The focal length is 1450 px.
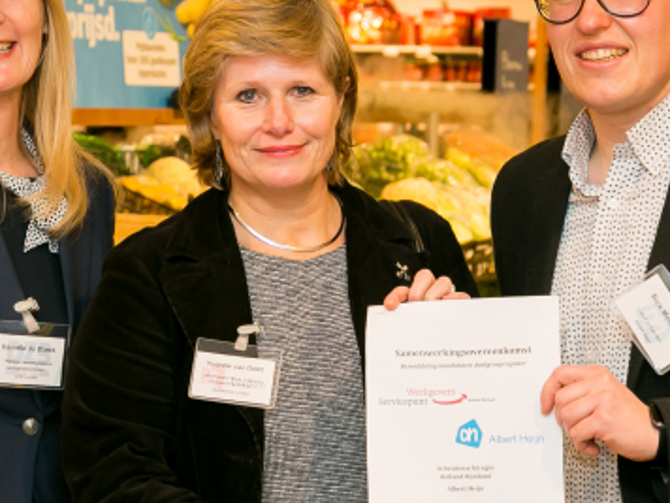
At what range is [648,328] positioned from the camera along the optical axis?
186 cm

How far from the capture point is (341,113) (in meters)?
2.13

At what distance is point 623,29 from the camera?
6.41ft

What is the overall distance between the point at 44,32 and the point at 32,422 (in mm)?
666

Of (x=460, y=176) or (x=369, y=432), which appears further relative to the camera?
(x=460, y=176)

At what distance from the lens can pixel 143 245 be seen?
197 centimetres

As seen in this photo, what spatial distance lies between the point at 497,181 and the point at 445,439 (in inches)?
26.9

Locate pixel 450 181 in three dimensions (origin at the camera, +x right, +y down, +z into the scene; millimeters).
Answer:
(389, -234, 4900)

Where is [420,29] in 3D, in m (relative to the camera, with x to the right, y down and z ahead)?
(0.84, -2.18, 14.32)

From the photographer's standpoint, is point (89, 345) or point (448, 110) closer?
point (89, 345)

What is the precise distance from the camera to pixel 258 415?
1.89 m

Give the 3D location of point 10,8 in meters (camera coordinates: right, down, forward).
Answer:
(-0.51, -0.38, 2.28)

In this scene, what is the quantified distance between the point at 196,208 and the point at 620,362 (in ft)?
2.02

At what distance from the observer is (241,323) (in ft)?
6.28

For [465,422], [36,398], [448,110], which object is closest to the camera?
[465,422]

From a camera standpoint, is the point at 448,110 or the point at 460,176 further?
the point at 448,110

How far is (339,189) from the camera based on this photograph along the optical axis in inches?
84.3

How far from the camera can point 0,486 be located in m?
2.13

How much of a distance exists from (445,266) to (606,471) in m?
0.41

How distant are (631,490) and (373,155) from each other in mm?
3309

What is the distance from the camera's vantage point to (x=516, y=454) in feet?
5.92

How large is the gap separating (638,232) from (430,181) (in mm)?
2842

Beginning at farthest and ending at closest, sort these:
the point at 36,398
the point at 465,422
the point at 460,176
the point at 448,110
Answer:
the point at 448,110 > the point at 460,176 > the point at 36,398 > the point at 465,422
